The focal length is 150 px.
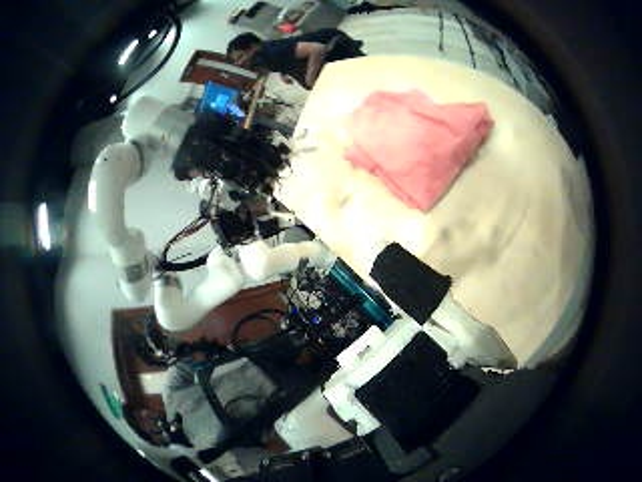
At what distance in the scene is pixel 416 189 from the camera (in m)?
0.288

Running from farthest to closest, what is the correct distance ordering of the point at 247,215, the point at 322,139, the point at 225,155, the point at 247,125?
the point at 247,125 → the point at 322,139 → the point at 247,215 → the point at 225,155

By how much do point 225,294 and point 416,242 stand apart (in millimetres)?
503

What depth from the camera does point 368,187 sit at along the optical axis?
0.419 metres

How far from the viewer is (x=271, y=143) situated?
20.4cm

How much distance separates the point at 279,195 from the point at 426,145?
667 millimetres

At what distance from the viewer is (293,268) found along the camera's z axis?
1.541 ft

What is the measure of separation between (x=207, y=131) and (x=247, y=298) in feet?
5.997

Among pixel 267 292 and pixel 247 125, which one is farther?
pixel 267 292

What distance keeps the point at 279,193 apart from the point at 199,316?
0.636m

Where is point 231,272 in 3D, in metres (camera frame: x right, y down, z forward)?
(-0.223, 0.094, 0.365)

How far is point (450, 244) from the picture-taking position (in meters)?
0.275

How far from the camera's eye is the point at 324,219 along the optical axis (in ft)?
1.810

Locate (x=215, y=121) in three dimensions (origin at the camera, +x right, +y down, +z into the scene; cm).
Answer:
(-12.6, -14.5, 13.6)

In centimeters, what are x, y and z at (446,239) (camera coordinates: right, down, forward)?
(30.3, 0.7, 28.1)

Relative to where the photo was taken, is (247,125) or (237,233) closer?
(237,233)

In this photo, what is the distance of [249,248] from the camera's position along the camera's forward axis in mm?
411

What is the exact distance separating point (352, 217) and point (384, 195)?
0.397 ft

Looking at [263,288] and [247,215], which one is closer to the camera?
[247,215]

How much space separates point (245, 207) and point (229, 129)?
12.3 centimetres

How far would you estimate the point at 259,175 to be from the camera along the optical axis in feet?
0.683

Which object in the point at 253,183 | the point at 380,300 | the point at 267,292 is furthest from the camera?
the point at 267,292

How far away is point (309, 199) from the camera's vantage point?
1.965ft
